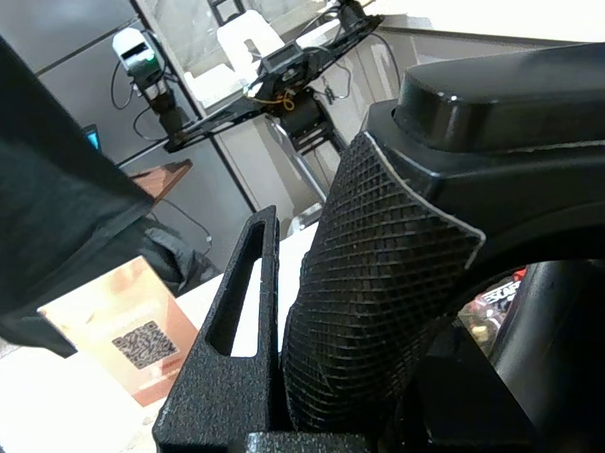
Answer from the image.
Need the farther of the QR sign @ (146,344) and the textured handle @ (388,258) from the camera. The QR sign, it's more distant.
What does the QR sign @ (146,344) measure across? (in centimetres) roughly 4.4 cm
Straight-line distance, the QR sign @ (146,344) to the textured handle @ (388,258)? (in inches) Roughly 15.8 in.
